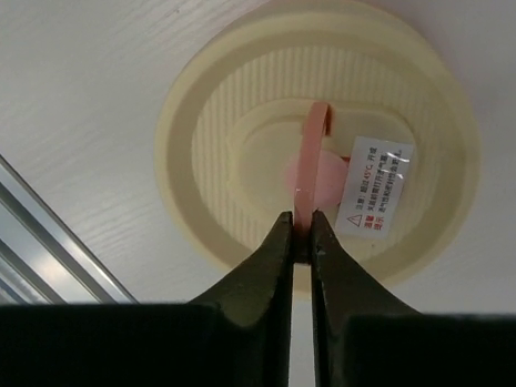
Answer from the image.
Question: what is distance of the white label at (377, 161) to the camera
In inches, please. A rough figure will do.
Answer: 6 in

